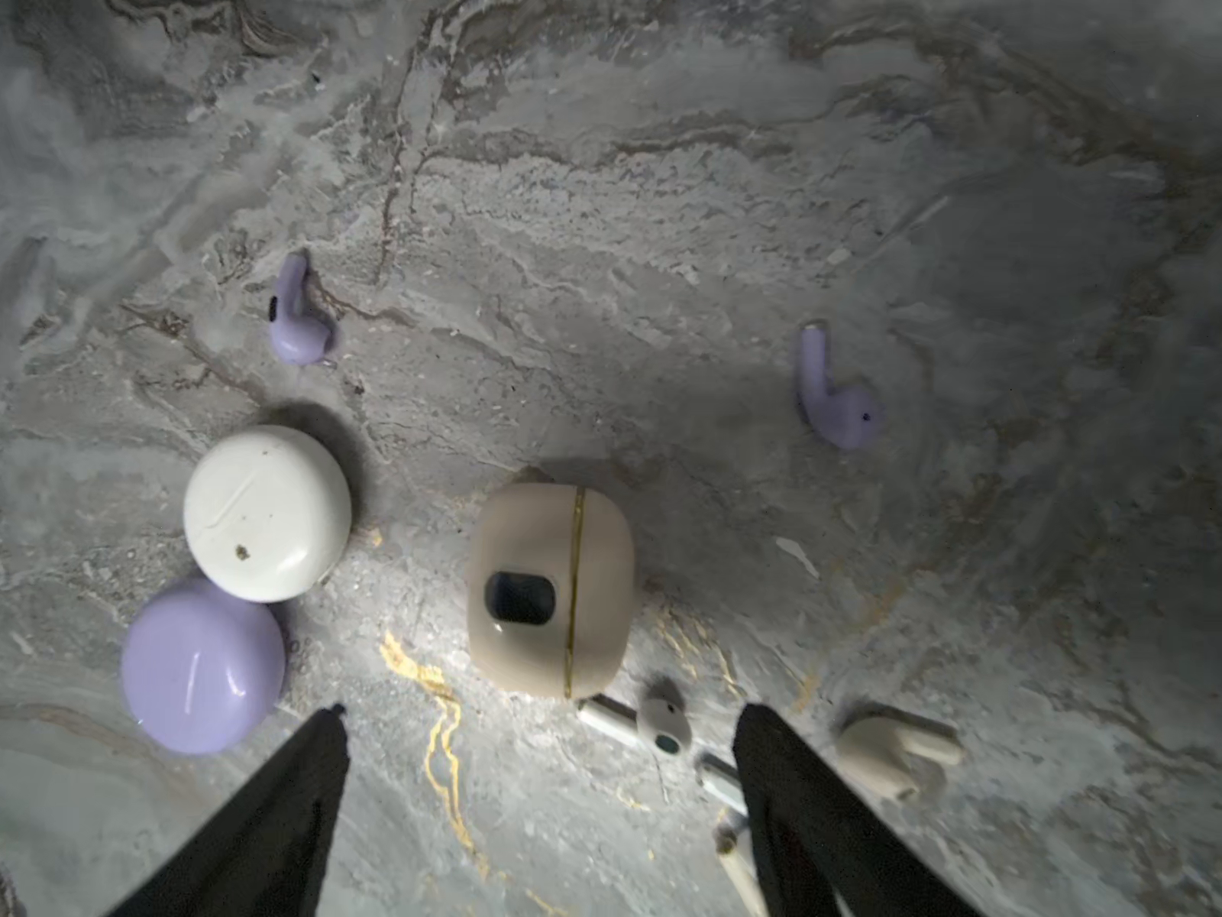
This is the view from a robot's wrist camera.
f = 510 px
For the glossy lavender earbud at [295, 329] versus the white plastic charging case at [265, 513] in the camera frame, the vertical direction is up.
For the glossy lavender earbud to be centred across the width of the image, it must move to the right.
